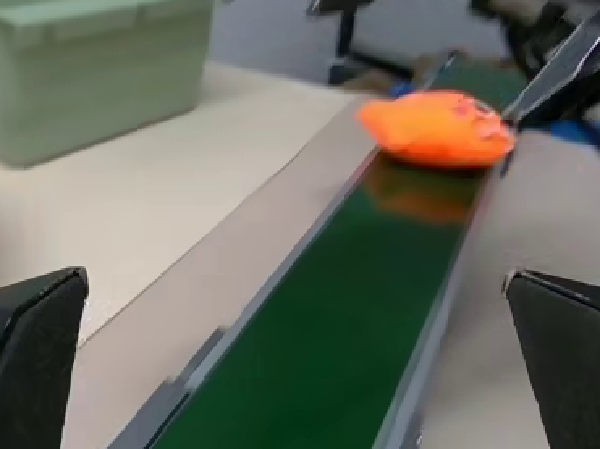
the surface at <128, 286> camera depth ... 42.9 cm
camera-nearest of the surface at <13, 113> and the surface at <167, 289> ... the surface at <167, 289>
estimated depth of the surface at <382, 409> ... 24.4 cm
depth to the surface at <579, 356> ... 8.5 cm
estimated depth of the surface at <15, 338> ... 7.0 cm
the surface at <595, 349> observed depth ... 8.0 cm
